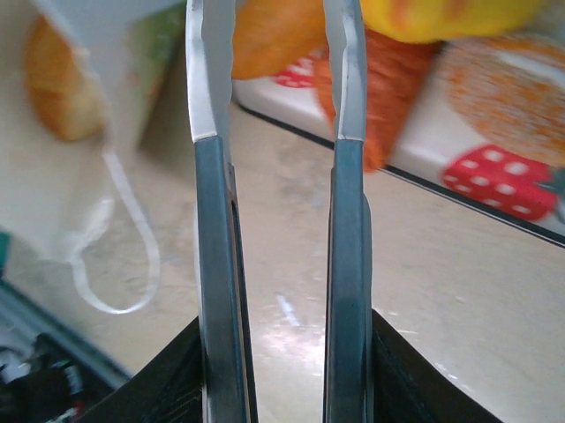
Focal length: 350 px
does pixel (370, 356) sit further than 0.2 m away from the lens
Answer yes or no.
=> no
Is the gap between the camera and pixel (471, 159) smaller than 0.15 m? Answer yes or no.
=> no
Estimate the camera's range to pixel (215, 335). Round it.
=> 0.08 m
